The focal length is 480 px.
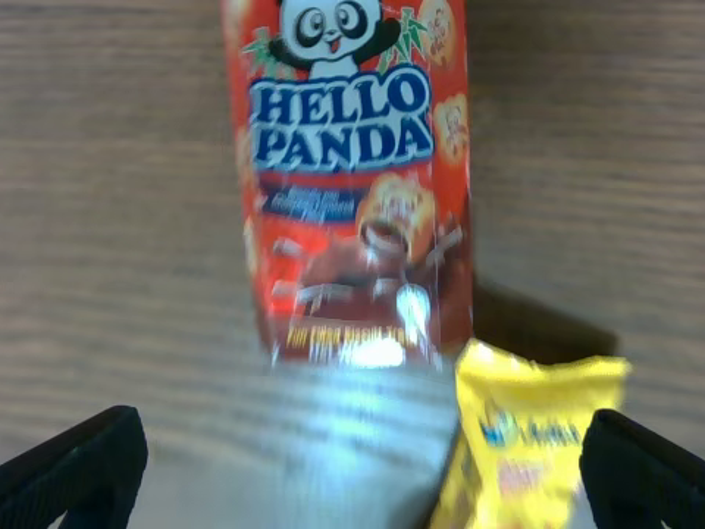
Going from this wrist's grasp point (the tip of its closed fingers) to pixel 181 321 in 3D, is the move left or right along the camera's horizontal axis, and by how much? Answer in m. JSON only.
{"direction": "left", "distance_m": 0.072}

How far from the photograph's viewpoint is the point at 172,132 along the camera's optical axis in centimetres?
18.8

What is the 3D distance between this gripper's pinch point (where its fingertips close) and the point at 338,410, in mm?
108

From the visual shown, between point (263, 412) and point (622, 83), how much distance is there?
18.7 cm

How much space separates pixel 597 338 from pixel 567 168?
0.066m

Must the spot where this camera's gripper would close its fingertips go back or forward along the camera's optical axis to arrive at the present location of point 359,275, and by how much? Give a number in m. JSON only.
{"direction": "forward", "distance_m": 0.045}

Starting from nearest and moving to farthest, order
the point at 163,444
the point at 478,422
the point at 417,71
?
the point at 417,71 → the point at 478,422 → the point at 163,444

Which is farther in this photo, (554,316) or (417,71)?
(554,316)

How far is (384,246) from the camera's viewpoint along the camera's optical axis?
0.137 m

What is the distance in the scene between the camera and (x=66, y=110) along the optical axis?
19.3cm

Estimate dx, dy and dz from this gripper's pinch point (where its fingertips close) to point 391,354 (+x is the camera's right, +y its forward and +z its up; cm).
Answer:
(1.2, 5.2, 0.6)

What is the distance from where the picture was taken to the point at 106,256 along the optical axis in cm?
20.1

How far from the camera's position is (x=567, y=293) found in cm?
17.9

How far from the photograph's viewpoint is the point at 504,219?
0.177 meters

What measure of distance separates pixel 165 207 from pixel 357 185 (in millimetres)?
99

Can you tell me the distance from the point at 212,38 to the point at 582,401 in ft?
0.632

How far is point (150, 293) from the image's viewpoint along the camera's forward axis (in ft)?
0.660

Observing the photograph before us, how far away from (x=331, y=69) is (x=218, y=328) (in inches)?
4.69

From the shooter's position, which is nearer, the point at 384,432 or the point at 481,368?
the point at 481,368

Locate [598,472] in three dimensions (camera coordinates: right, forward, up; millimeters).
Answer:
(46, 88, -39)

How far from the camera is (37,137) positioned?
0.645 feet

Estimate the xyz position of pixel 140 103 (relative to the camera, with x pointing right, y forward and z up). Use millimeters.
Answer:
(-84, 188, 63)

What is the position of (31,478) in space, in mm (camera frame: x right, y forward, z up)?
(-46, 69, -31)

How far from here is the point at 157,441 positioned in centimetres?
21.3

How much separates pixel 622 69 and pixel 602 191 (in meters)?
0.042

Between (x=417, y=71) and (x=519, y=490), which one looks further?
(x=519, y=490)

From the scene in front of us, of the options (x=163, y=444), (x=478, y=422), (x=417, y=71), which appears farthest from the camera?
(x=163, y=444)
